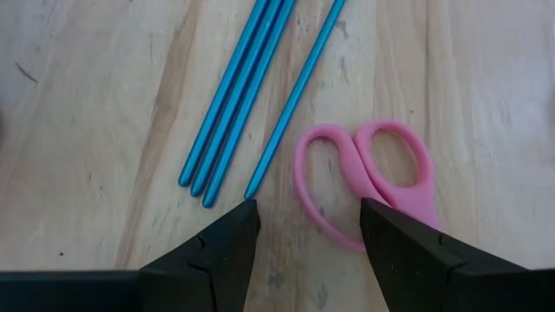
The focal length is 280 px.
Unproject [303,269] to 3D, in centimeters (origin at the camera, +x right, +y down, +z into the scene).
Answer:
(0.9, 4.1, 10.4)

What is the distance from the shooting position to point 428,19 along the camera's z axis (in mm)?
128

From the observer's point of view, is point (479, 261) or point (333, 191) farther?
point (333, 191)

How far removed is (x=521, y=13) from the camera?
0.132m

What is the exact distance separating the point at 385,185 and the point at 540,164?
7.1cm

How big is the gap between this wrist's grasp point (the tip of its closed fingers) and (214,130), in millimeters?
47

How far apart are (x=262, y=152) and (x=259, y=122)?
12 millimetres

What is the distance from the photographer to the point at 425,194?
0.107 meters

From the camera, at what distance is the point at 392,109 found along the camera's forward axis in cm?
11.8

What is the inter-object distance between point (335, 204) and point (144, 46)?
0.334 ft

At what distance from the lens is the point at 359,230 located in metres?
0.108

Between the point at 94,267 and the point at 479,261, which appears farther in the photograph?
the point at 94,267

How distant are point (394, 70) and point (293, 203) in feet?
0.238

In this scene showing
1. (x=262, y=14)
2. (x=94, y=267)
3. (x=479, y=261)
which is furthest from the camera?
(x=262, y=14)

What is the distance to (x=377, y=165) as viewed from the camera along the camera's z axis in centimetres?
11.3

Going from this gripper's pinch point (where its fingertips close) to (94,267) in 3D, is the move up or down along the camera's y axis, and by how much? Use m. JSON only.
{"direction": "down", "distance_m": 0.020}

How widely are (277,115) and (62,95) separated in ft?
0.284

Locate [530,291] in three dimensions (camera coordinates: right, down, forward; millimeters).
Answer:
(37, 20, 41)

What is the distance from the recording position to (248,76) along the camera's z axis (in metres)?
0.115

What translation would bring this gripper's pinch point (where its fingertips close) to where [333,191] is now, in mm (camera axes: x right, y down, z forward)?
(11, -6, 1)

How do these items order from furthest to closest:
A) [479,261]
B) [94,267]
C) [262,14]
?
1. [262,14]
2. [94,267]
3. [479,261]

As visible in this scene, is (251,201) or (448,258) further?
(251,201)

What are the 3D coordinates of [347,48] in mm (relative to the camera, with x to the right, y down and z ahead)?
(30, -49, 122)

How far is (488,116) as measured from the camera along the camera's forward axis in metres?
0.120

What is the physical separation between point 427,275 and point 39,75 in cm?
15.2

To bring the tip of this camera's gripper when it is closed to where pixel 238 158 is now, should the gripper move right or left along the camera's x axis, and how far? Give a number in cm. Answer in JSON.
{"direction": "left", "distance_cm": 2.6}

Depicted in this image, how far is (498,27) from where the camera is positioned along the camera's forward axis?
13.0 centimetres
